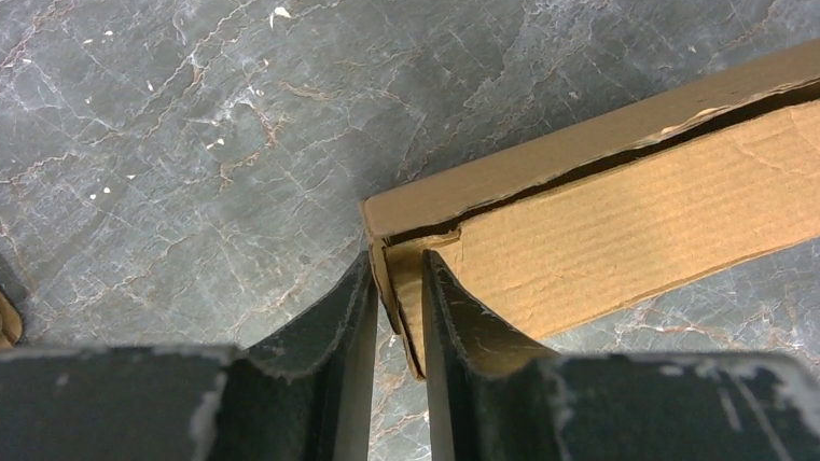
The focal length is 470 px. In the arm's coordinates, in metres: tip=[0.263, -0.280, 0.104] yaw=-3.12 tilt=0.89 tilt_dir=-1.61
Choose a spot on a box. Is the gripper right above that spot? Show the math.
Box: at (697, 180)
Where the gripper would land: (399, 262)
Error right in the picture ≈ 0.100 m
Error up in the picture ≈ 0.026 m
Picture right, in the arm's axes = (cos(yaw), sin(yaw)) = (cos(-3.12), sin(-3.12)) = (-1.000, -0.022)
Picture up, in the arm's axes = (-sin(yaw), cos(yaw)) = (0.022, -1.000)
Move = error right * picture right + error up * picture up = 0.100 * (-1.000, -0.022) + 0.026 * (0.022, -1.000) = (-0.099, -0.028) m
Goal = tip + move = (0.263, -0.280) + (-0.099, -0.028) = (0.164, -0.308) m
Distance to move = sqrt((-0.099)^2 + (-0.028)^2) = 0.103 m
Lined up (within 0.02 m)? 0.103 >= 0.02, so no
